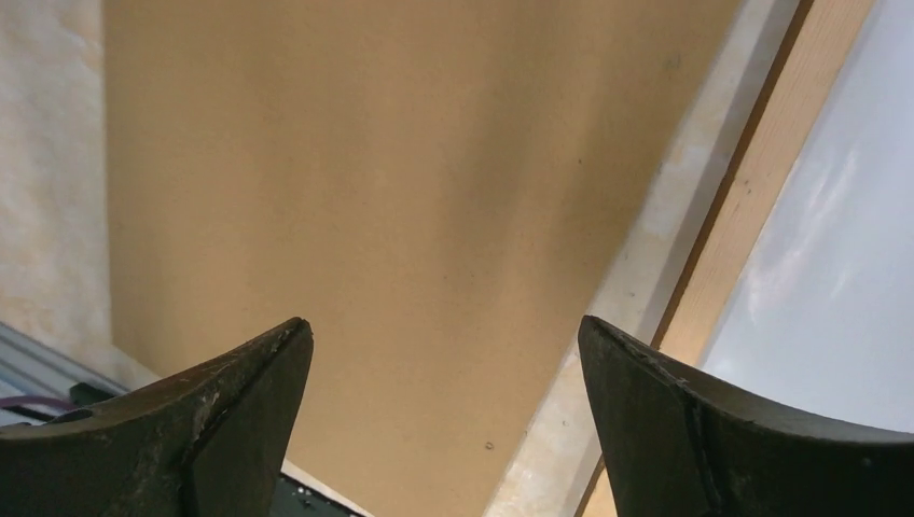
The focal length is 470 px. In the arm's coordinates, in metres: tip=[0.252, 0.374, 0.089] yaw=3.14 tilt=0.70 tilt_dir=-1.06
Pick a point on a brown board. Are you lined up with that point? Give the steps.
Brown board: pixel (385, 158)
Going straight down, the gripper lands at: (508, 266)
Offset right in the image ≈ -0.062 m
Offset up in the image ≈ 0.047 m
Image right, in the arm's axes = (cos(yaw), sin(yaw)) = (cos(3.14), sin(3.14)) = (-1.000, 0.002)
Image up, in the arm's axes = (-sin(yaw), cos(yaw)) = (-0.002, -1.000)
Move = offset right * image right + offset up * image up = -0.062 * (-1.000, 0.002) + 0.047 * (-0.002, -1.000) = (0.062, -0.047) m
Target = tip + move = (0.252, 0.374) + (0.062, -0.047) = (0.314, 0.327) m
Length of the move = sqrt(0.062^2 + (-0.047)^2) = 0.078 m
Lined up (within 0.02 m)? 0.078 >= 0.02, so no
